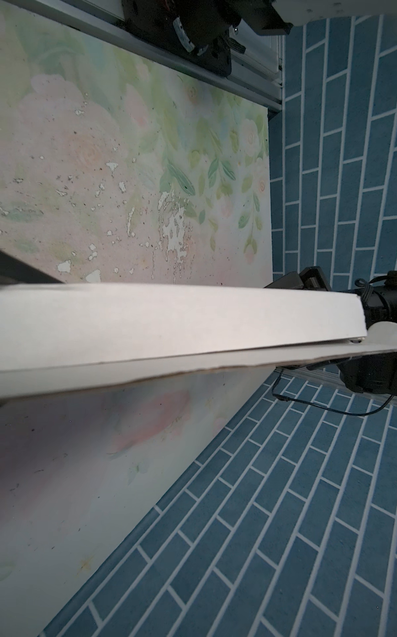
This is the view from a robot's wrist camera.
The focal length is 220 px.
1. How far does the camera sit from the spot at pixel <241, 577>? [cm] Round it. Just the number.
37
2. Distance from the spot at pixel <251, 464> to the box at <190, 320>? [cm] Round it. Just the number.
58
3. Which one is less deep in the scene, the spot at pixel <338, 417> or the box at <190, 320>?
box at <190, 320>
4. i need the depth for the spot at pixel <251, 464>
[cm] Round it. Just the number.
53
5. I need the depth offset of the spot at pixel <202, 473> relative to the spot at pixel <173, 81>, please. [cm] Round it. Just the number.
21
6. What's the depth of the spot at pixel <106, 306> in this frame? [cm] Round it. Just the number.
7
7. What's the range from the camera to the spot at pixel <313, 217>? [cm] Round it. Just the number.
58
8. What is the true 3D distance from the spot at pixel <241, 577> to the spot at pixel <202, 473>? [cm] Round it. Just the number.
19
